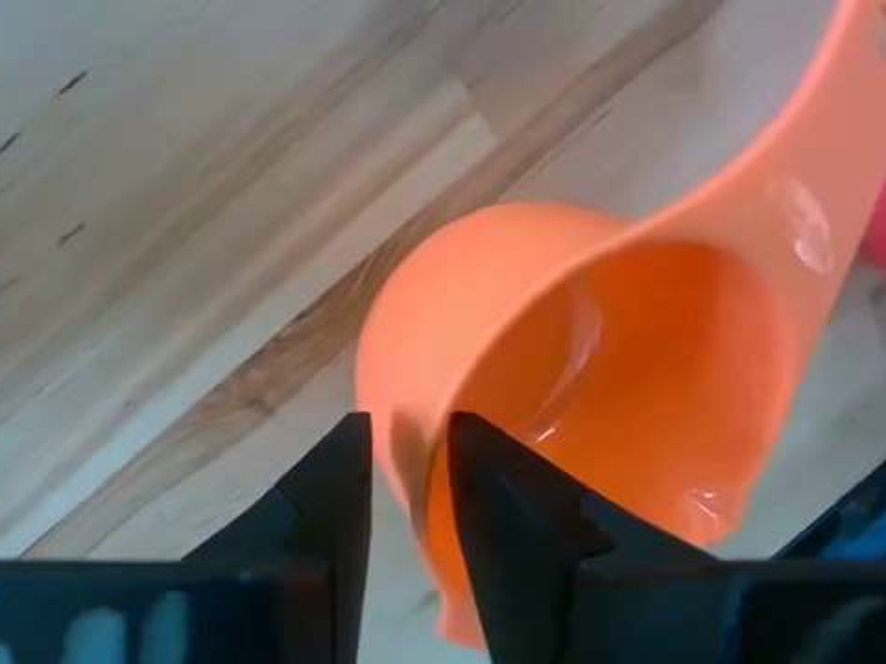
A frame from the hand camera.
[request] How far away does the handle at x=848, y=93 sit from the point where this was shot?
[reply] ~4 inches
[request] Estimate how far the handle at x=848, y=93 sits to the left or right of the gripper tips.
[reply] right by 3 inches
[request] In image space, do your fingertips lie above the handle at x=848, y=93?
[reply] no
